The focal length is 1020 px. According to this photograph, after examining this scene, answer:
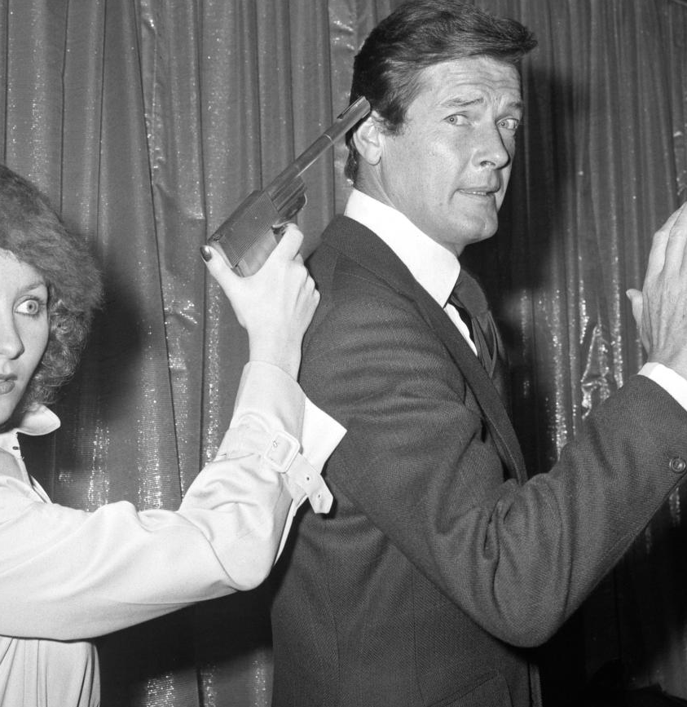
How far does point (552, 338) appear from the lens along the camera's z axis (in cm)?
267

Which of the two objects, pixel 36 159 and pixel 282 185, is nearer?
pixel 282 185

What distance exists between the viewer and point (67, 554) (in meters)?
0.85

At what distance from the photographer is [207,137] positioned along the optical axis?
1954 millimetres

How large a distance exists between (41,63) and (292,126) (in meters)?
0.53

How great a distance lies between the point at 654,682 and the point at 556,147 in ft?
4.79

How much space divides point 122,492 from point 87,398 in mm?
180

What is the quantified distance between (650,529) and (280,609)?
1.89m

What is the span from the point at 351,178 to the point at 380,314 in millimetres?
489

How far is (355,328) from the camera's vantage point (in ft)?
3.39

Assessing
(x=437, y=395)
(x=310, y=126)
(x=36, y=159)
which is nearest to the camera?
(x=437, y=395)

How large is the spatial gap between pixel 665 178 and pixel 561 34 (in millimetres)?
530

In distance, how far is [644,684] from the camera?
9.12 feet

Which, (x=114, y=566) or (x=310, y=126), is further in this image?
(x=310, y=126)

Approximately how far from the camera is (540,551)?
94 cm

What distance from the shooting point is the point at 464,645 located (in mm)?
1064

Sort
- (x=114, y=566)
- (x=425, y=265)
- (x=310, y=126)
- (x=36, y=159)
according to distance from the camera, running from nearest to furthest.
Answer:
1. (x=114, y=566)
2. (x=425, y=265)
3. (x=36, y=159)
4. (x=310, y=126)

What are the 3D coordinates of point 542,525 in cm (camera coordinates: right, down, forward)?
(18, 16, 95)

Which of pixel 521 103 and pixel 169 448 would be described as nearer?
pixel 521 103

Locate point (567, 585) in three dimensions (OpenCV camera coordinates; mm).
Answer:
(205, 212, 945)

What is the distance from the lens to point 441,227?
1286 millimetres

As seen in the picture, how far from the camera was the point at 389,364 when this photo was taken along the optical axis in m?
1.01

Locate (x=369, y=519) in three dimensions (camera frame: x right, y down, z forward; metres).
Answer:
(0.03, 0.17, 1.04)
